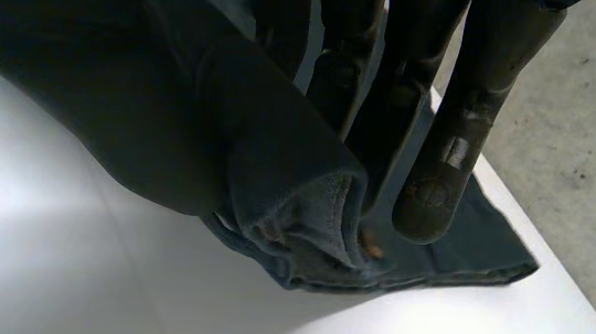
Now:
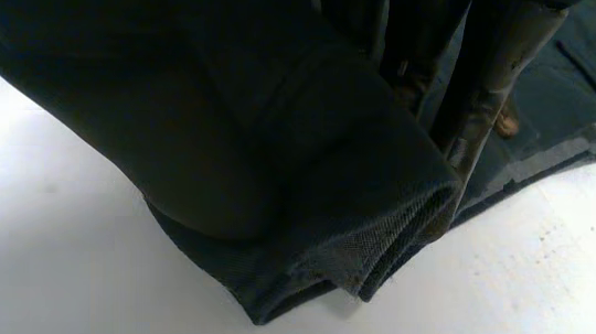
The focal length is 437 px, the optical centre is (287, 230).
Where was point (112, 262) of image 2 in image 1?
out of view
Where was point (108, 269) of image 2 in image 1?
out of view
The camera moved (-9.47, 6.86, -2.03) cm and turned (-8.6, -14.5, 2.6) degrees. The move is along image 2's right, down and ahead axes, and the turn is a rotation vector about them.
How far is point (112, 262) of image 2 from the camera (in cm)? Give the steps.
In image 1: out of view, so can't triangulate
Estimated depth ≈ 12.5 cm
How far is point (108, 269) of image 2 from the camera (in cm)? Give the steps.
In image 1: out of view, so can't triangulate
Estimated depth ≈ 12.4 cm
